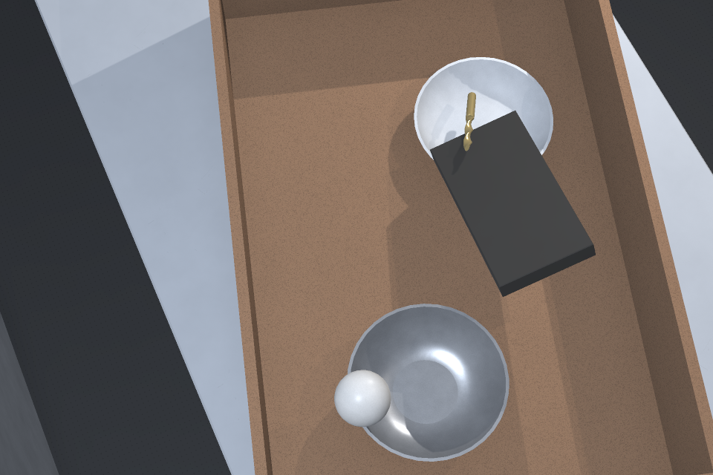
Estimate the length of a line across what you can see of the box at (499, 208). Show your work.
Actual span: about 9.7 cm
Opposite edges: (466, 225), (556, 180)
Apparent span = sqrt((556 - 466)^2 + (225 - 180)^2) = 101 px
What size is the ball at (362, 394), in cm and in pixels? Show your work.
Actual span: about 5.0 cm
Opposite edges: (362, 370), (362, 426)
Apparent span = 426 - 370 = 56 px
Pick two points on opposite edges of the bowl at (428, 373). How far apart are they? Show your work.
Actual span: about 15.2 cm
Opposite edges: (409, 305), (452, 458)
Apparent span = sqrt((452 - 409)^2 + (458 - 305)^2) = 159 px
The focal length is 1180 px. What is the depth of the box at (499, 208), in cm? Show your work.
Depth = focal length * actual span / apparent span = 1180 * 9.7 / 101 = 113.3 cm
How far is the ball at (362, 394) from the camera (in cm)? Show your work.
Depth = focal length * actual span / apparent span = 1180 * 5.0 / 56 = 105.4 cm
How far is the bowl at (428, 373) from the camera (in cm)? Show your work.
Depth = focal length * actual span / apparent span = 1180 * 15.2 / 159 = 112.8 cm
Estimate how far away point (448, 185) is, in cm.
116.7
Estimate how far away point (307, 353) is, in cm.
116.6
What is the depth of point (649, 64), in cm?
224.6
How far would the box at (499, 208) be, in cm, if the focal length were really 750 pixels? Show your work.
Depth = focal length * actual span / apparent span = 750 * 9.7 / 101 = 72.0 cm
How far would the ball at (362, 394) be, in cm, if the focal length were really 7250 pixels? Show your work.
Depth = focal length * actual span / apparent span = 7250 * 5.0 / 56 = 647.3 cm
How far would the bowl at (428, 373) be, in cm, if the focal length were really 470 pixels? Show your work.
Depth = focal length * actual span / apparent span = 470 * 15.2 / 159 = 44.9 cm
